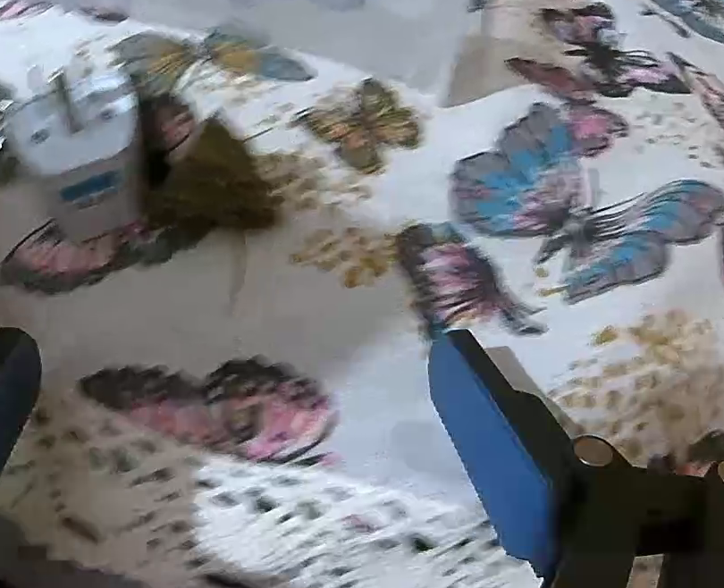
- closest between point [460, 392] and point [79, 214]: point [460, 392]
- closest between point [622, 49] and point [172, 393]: point [172, 393]
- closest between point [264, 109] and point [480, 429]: point [480, 429]
